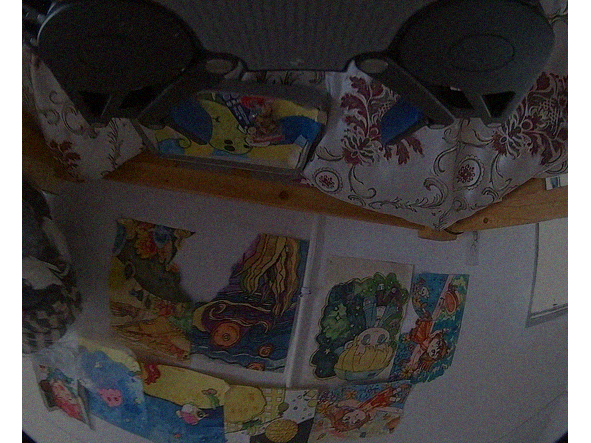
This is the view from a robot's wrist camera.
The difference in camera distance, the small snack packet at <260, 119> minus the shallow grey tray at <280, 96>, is 7 centimeters.
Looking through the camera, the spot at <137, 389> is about 56 centimeters away.
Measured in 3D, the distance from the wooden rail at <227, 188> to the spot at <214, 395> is 57 centimeters.
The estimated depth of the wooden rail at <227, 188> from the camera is 59 centimeters.
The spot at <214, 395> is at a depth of 60 centimeters.
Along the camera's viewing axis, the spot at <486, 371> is 72 centimeters out.
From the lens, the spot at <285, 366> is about 64 centimeters away.
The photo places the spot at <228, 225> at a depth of 66 centimeters.
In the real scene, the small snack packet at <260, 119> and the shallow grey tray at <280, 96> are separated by 8 centimeters, point to point.
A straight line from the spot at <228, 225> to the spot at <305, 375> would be 46 centimeters long.
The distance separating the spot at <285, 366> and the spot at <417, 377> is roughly 44 centimeters.
